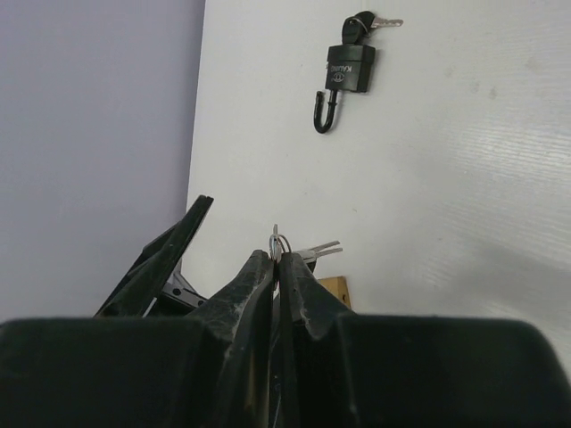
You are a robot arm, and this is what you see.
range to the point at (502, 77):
0.28 meters
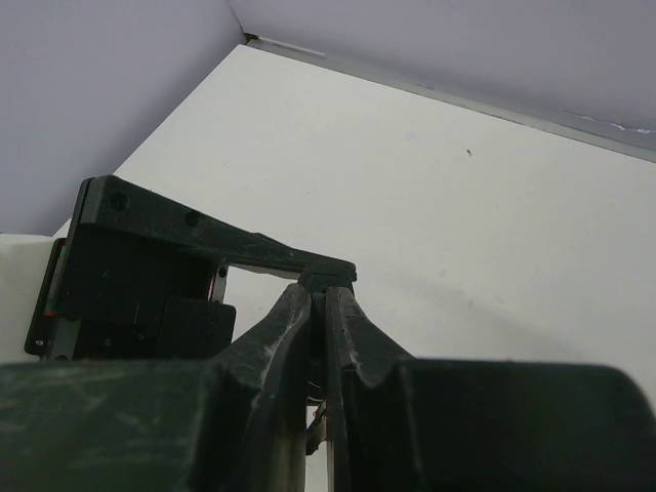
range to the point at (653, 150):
0.48 meters
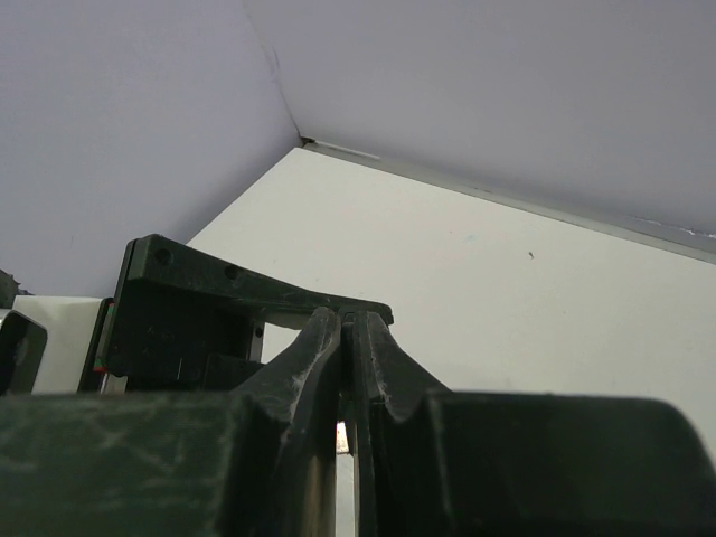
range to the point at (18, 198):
0.59 meters
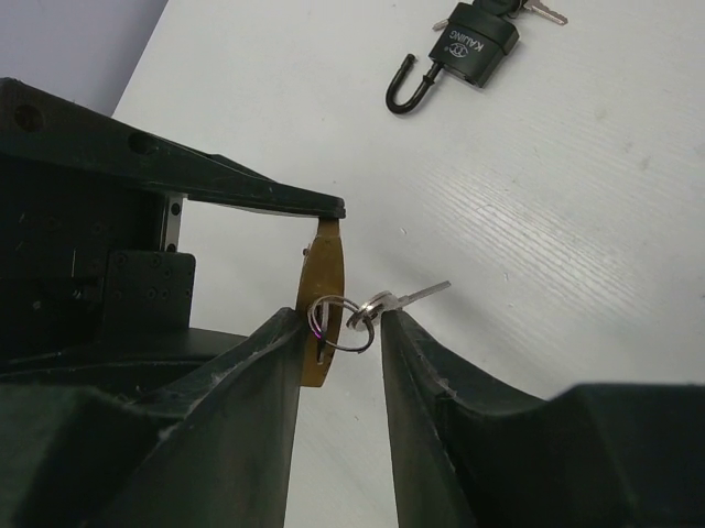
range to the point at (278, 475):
0.10 meters
